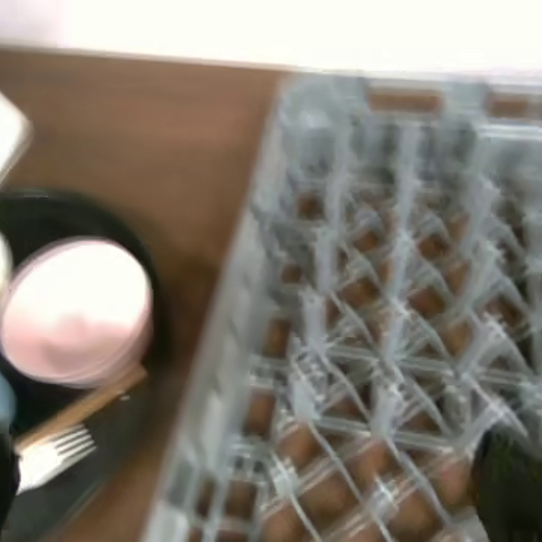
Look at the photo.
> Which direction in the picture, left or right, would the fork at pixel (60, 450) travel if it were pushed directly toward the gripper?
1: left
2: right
2
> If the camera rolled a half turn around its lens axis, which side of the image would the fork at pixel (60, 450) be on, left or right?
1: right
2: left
1
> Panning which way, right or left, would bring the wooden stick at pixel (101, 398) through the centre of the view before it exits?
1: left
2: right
1
